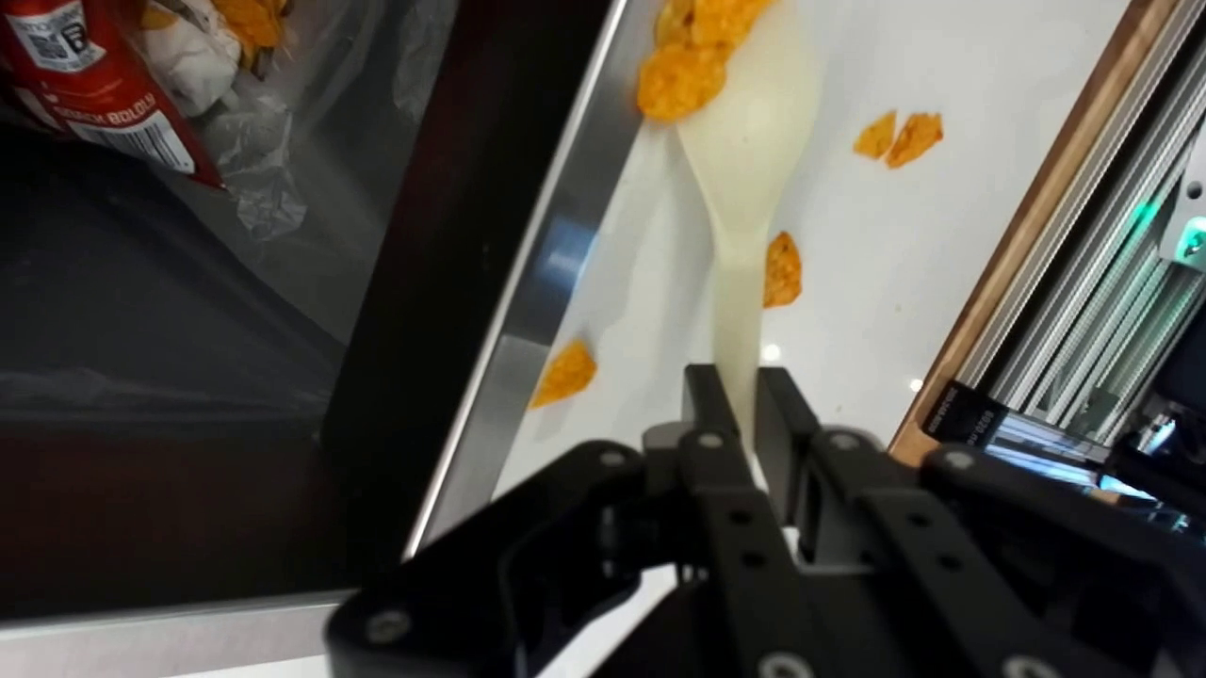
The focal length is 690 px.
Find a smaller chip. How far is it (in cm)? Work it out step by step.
Pixel: (571, 368)
Edges: (537, 408), (589, 352)
Span in pixels = sqrt((589 - 537)^2 + (408 - 352)^2) = 76 px
True span ≈ 2.0 cm
Depth = focal length * true span / span in pixels = 690 * 2.0 / 76 = 18.2 cm
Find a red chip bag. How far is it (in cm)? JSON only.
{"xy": [86, 88], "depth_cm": 29.7}
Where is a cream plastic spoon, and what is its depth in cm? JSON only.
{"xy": [747, 135], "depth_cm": 17.2}
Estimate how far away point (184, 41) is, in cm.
37.0
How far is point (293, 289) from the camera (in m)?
0.380
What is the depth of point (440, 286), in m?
0.184
